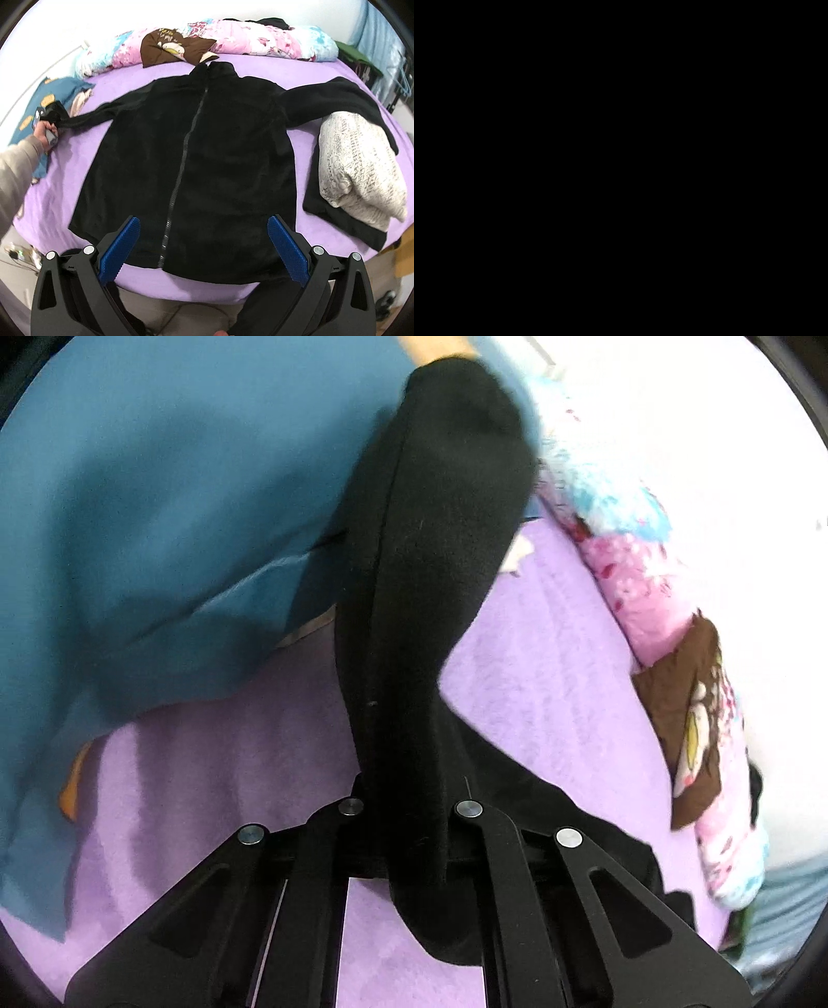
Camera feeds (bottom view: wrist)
Q: Compare the depth of the surface at x=218, y=795 and the surface at x=642, y=541. Which is farther?
A: The surface at x=642, y=541.
Q: Compare the depth of the surface at x=298, y=787 and the surface at x=648, y=822. Which is farther?
A: The surface at x=648, y=822.
Q: Compare the depth of the surface at x=223, y=719 and the surface at x=524, y=575. Which is farther?
A: The surface at x=524, y=575.
Q: camera to the surface at x=659, y=650 distance pls
A rough figure will do.
A: ~48 centimeters.
Q: How far does the surface at x=218, y=795 sit from the surface at x=642, y=541? A rough figure will do.
A: ~71 centimeters.
